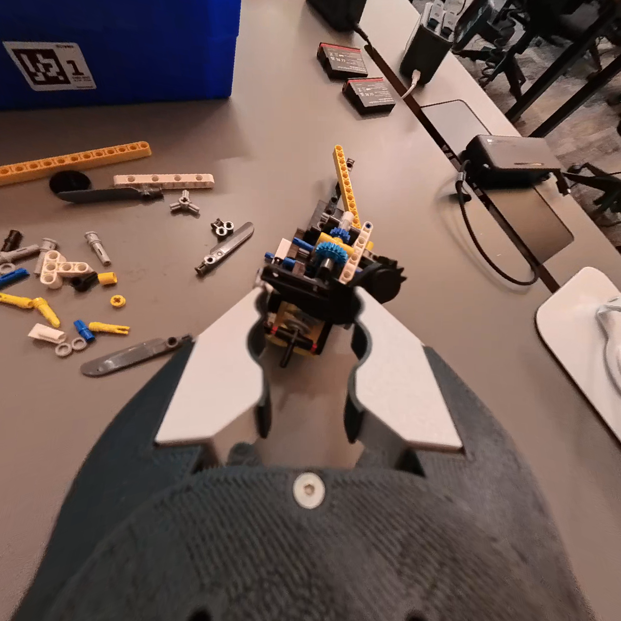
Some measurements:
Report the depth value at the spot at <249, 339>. 9.4cm
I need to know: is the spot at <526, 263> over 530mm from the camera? no
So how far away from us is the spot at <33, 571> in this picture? 12.6cm
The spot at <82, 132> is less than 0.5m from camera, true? yes
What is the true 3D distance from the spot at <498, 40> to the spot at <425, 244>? 323.2cm
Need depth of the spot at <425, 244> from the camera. 27.0cm
